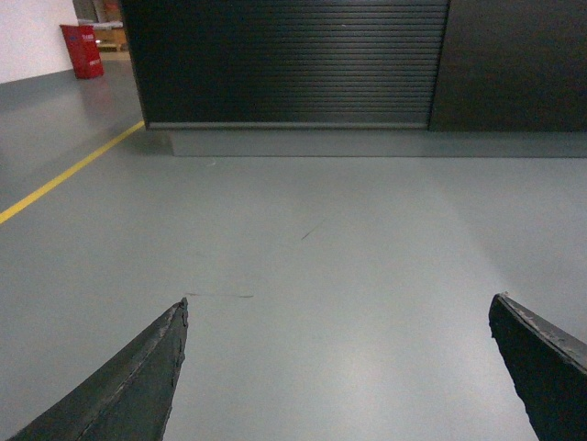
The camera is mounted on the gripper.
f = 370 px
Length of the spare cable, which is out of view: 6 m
- Is the surface at (330, 107) nearer to the camera than the surface at (523, 313), or the other way round?
- The surface at (523, 313)
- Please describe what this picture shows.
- Two dark gripper fingers reach in from the bottom corners over a smooth grey surface, with a black slatted panel behind, a yellow line on the left and a red object in the far upper left.
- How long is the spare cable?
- The spare cable is 6 m long.
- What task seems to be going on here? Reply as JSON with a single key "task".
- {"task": "unclear; the gripper is open and holds nothing"}
- From the camera's point of view, which is nearer: the spot at pixel (293, 60) or the surface at (180, 308)?
- The surface at (180, 308)
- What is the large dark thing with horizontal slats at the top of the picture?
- It looks like a black slatted panel, perhaps a roller shutter.
